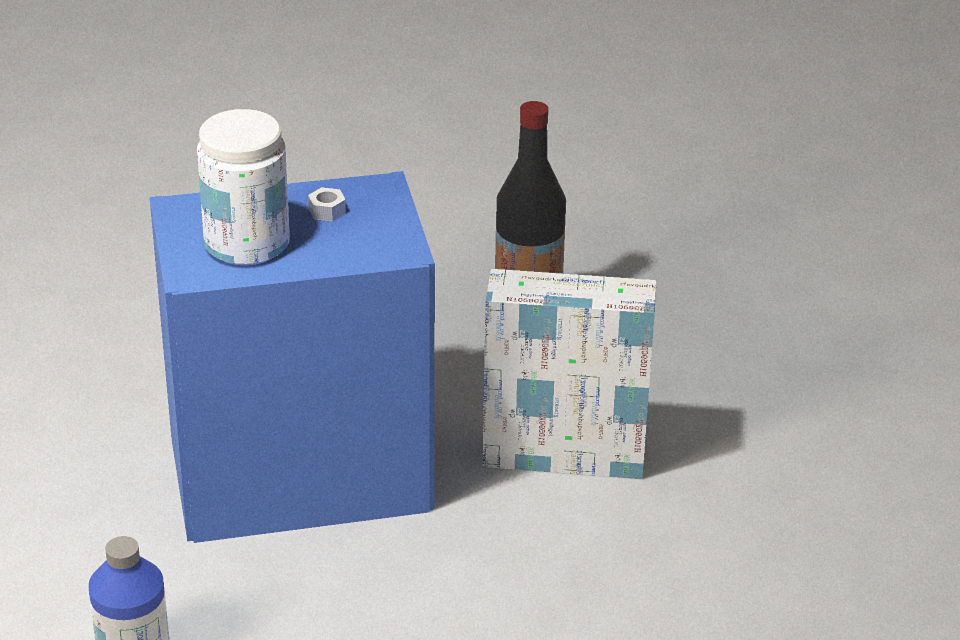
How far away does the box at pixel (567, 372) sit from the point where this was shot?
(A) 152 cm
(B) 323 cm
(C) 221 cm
C
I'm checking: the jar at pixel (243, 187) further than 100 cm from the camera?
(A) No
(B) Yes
B
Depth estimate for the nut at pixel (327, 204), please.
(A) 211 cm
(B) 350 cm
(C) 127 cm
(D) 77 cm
A
